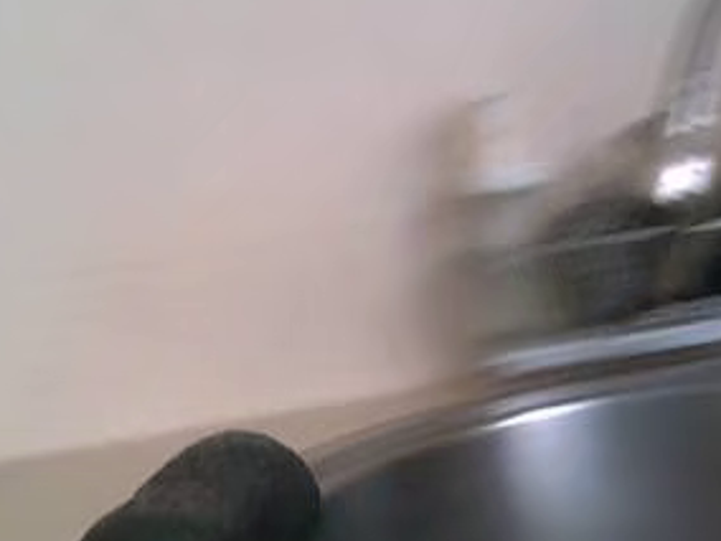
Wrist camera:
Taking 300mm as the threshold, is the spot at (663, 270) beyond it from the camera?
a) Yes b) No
a

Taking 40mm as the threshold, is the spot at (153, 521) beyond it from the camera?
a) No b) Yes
b

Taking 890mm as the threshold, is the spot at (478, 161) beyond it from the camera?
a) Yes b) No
b

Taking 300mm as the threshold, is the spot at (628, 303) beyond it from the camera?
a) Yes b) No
a

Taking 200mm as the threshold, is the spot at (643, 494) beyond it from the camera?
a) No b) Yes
b

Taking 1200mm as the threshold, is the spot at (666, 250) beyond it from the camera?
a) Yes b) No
b

